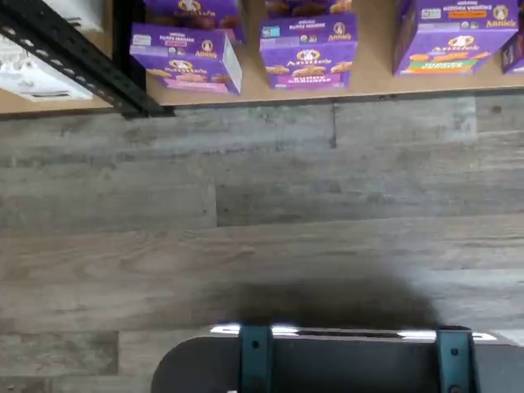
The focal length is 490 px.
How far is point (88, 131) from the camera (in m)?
1.013
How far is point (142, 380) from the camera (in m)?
0.956
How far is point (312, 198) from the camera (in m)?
0.955
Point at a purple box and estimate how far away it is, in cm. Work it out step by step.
Position in the image: (308, 52)
Opposite edges: (261, 54), (355, 49)
Size in pixels = √((355 - 261)² + (54 - 49)²) = 94 px
Physical size ≈ 13.7 cm
Distance = focal length × physical size / size in pixels = 490 × 13.7 / 94 = 71.4 cm
